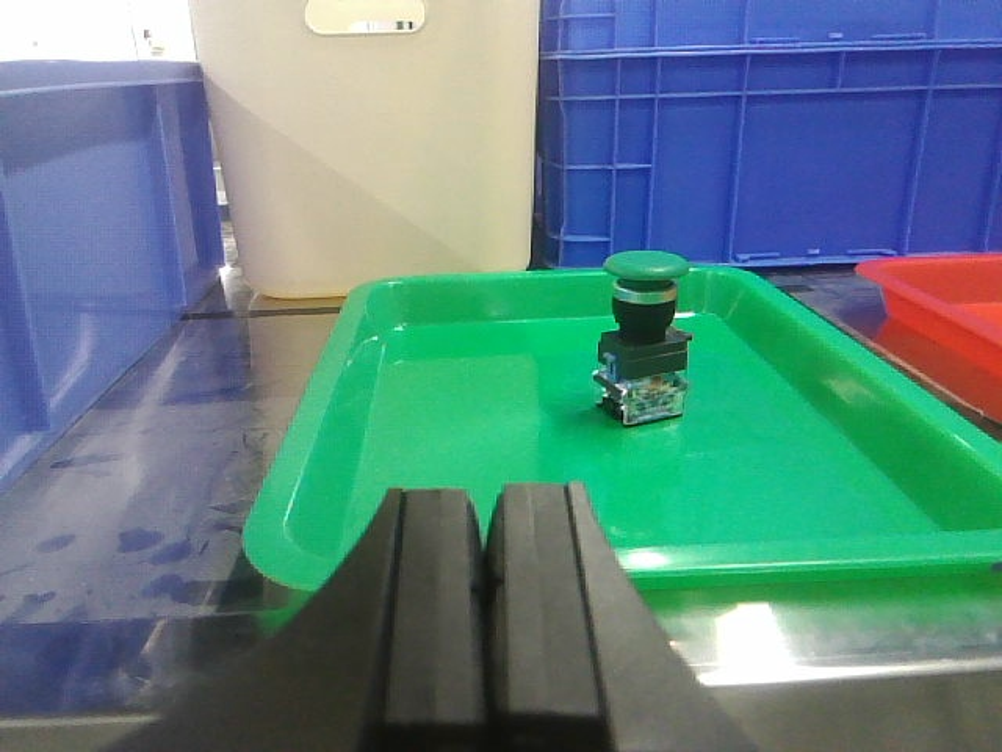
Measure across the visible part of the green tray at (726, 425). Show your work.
True span ≈ 25.8 cm
Edge pixels: (286, 435), (966, 421)
Span in the image = √((966 − 286)² + (435 − 421)²) = 680 px
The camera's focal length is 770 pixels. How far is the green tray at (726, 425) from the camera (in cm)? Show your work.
Depth = focal length × true span / span in the image = 770 × 25.8 / 680 = 29.2 cm
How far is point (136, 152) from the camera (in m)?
0.441
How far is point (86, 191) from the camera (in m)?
0.379
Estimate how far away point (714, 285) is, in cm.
50.2
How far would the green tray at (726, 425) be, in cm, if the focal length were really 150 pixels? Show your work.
Depth = focal length × true span / span in the image = 150 × 25.8 / 680 = 5.7 cm
